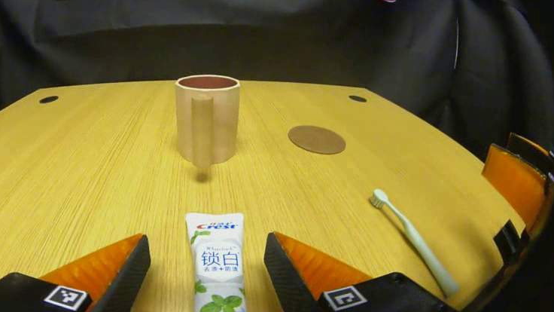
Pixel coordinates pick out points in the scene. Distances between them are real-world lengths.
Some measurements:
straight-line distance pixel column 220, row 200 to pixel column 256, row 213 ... 0.038 meters
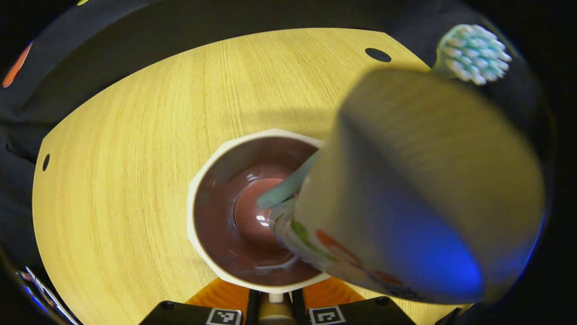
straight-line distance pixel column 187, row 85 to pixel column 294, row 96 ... 0.187 meters
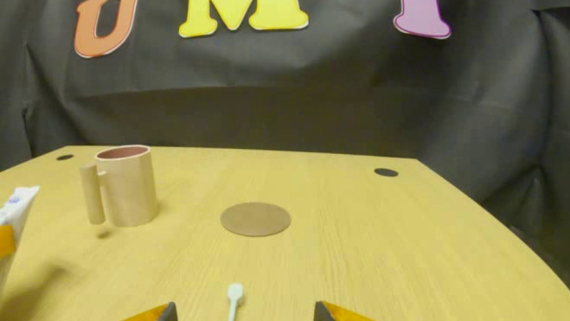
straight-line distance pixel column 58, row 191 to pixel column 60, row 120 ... 0.604 meters
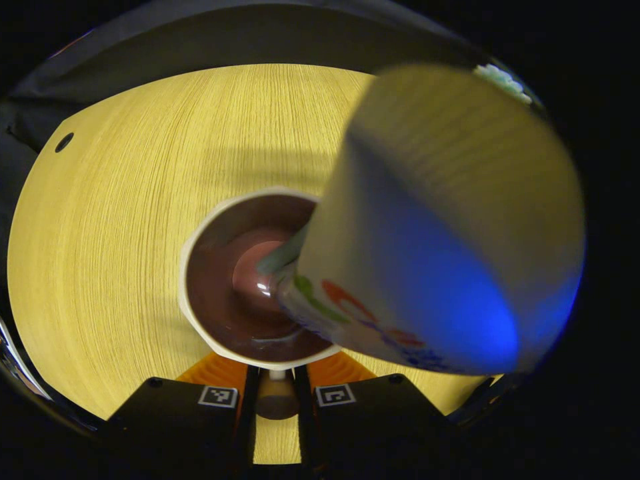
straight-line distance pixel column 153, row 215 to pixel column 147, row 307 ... 0.144 meters
